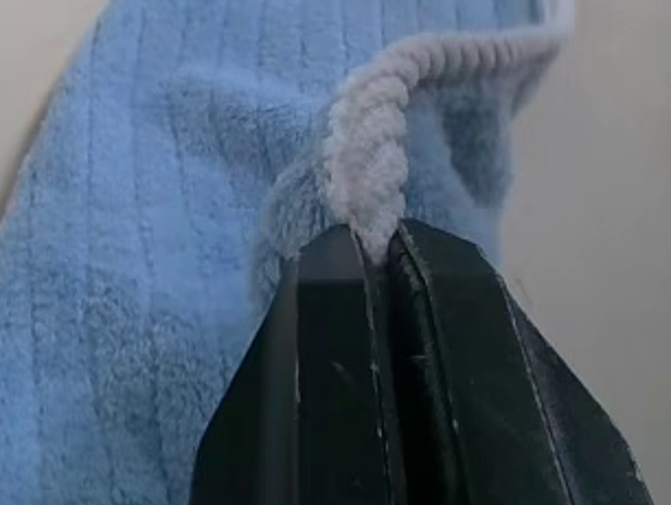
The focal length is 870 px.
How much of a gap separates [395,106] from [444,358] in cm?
5.4

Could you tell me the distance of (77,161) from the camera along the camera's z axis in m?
0.191

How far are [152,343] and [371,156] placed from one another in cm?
7.2

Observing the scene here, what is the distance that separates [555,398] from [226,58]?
16.8 cm

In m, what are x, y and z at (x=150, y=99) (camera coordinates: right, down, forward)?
(-0.045, -0.037, 0.207)

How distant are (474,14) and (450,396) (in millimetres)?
188

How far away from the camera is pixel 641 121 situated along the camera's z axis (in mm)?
241

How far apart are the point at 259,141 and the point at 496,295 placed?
12.9cm

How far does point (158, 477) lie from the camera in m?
0.144

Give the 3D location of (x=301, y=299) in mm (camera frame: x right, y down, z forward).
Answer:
(-3, 4, 75)

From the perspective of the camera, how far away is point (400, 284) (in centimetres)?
8.0

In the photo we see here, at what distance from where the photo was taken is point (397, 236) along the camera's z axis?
86mm

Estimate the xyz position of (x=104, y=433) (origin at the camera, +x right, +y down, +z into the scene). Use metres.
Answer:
(-0.039, 0.031, 0.147)

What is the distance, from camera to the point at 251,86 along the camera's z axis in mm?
209

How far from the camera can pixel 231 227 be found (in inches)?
7.22

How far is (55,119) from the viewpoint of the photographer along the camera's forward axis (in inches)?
7.94

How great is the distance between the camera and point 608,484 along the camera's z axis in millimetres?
65
